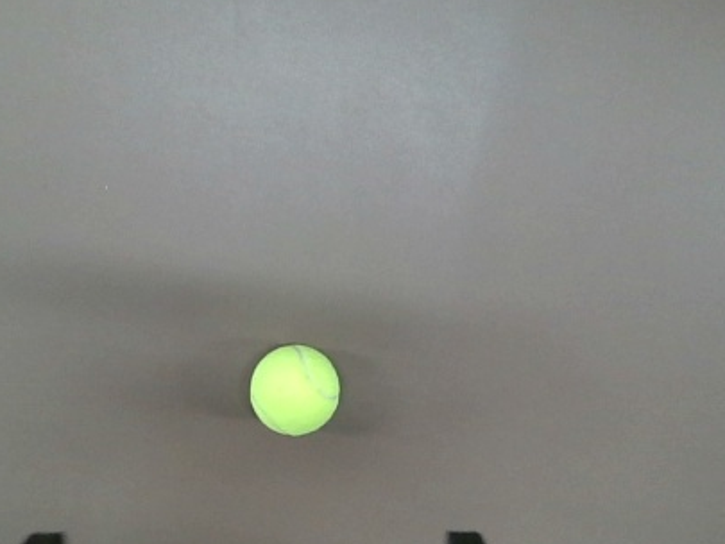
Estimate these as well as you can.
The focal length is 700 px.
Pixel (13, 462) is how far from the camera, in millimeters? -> I'd estimate 526 mm.
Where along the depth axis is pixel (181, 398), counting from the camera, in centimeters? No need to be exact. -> Depth: 53 cm.
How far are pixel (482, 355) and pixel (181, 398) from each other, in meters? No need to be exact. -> Roughly 0.24 m.
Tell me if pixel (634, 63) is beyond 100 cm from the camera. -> no
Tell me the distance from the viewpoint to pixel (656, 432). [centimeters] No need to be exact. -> It's roughly 58 cm from the lens.
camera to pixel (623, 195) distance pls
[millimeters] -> That's 546 mm.
